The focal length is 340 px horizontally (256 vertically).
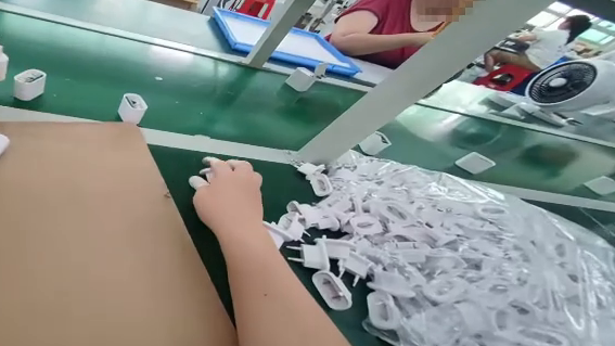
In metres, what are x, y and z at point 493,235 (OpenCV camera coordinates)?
(0.223, 0.103, 0.605)

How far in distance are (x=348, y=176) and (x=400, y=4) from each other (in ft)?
3.621

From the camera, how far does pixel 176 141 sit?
0.487 meters

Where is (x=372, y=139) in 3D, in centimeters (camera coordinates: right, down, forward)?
(12.1, -9.3, 79.3)

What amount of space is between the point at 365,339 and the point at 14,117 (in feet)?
1.733

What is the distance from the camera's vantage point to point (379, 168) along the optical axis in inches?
26.13

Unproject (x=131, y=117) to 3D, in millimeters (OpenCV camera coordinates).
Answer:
(-253, -108, 460)

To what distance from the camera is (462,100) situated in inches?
68.65

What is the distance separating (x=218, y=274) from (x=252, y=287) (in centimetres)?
5.5

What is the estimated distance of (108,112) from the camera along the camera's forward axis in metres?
0.460

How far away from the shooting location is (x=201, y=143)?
0.518 metres

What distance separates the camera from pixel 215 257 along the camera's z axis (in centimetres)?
38.4

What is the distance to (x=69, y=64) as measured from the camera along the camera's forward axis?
0.503m

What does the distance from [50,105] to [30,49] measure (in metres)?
0.242

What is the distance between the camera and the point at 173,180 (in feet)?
1.411

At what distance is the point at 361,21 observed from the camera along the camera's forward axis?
4.591 ft
